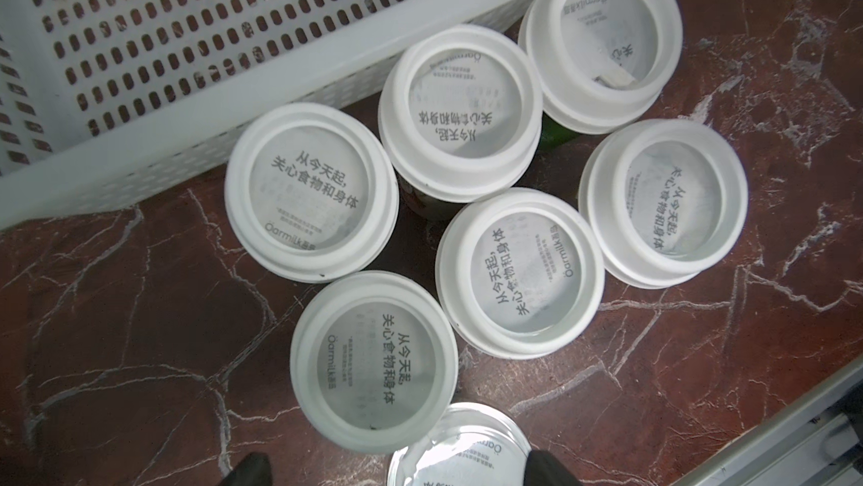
Operator: In comparison with the lid at (372, 346), is the white basket at (241, 42) positioned left or right in the photo? Answer in JSON.
Robot: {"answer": "left"}
Operator: Which direction should the gripper move sideways to give the yogurt jar at (312, 184) a wide berth? Answer in JSON.
Robot: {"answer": "right"}
Operator: To reach the yogurt jar at (312, 184) in this image, which way should the white basket at (241, 42) go vertically? Answer in JSON.
Robot: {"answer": "down"}
Operator: Determine whether the yogurt jar at (312, 184) is down or up from the lid at (372, 346) in the image. Answer in JSON.
Robot: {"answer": "up"}
